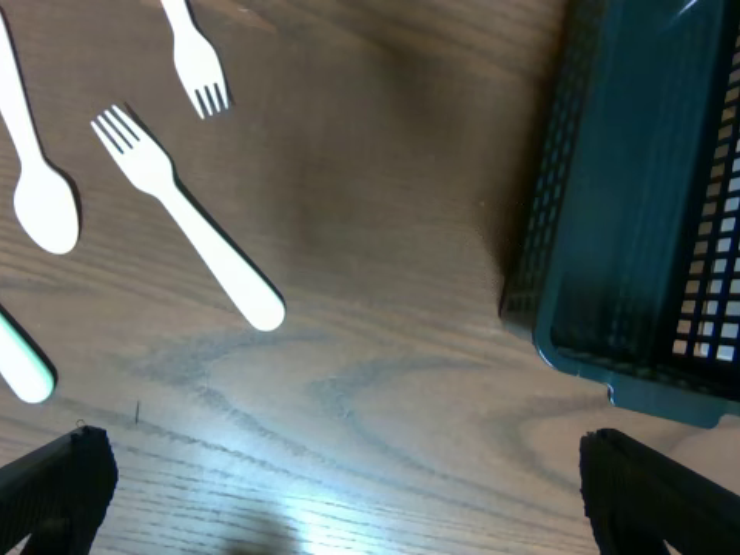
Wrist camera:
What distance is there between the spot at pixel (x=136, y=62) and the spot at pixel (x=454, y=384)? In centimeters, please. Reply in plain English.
The direct distance between the spot at pixel (x=136, y=62) and the spot at pixel (x=454, y=384) works out to 27.9 cm.
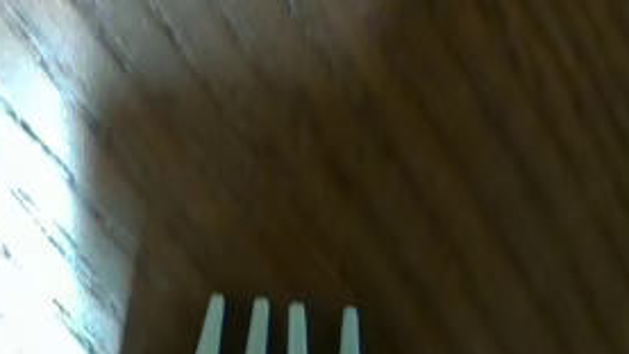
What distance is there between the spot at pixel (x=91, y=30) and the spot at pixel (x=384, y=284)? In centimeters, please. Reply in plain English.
The direct distance between the spot at pixel (x=91, y=30) and the spot at pixel (x=384, y=284) works out to 4.3 cm.
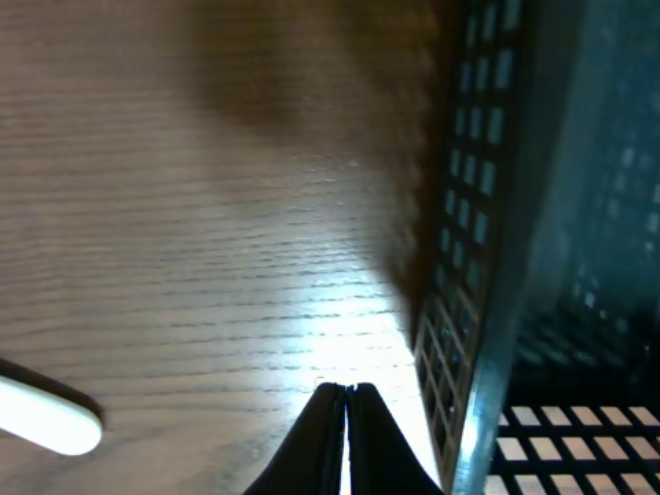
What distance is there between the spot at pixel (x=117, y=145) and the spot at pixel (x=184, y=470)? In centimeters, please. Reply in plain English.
The direct distance between the spot at pixel (x=117, y=145) and the spot at pixel (x=184, y=470) works out to 13.7 cm.
